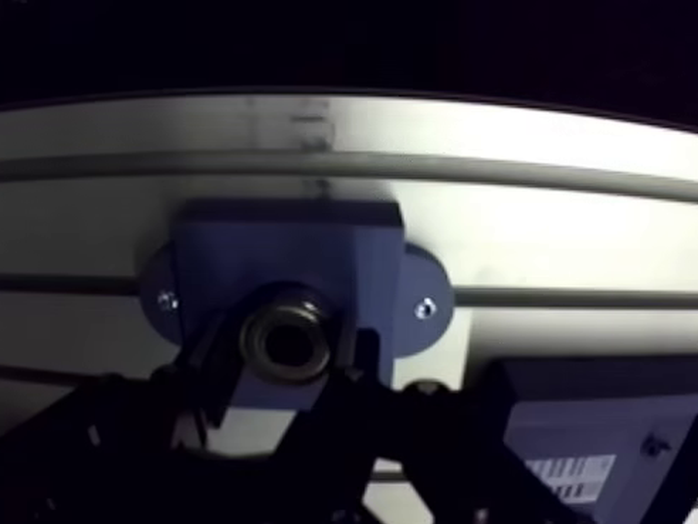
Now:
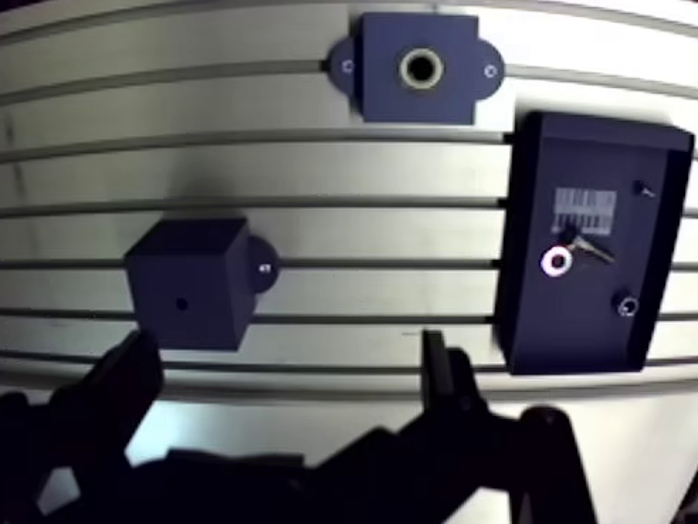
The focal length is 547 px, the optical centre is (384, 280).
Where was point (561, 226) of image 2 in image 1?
hidden
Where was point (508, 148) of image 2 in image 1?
hidden
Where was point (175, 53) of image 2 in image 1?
out of view
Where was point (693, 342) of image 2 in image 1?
out of view
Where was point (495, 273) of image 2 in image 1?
out of view
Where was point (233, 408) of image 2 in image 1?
out of view
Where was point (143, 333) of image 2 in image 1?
moved
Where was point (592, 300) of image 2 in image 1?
out of view
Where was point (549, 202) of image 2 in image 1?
hidden
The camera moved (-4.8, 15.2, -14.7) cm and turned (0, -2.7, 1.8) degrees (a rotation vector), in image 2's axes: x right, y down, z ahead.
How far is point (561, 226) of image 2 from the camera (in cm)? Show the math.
Match in image 1: hidden, so can't triangulate
Depth by eye ≈ 40.0 cm
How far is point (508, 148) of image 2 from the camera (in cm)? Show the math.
Match in image 1: hidden, so can't triangulate
Depth by eye ≈ 38.0 cm
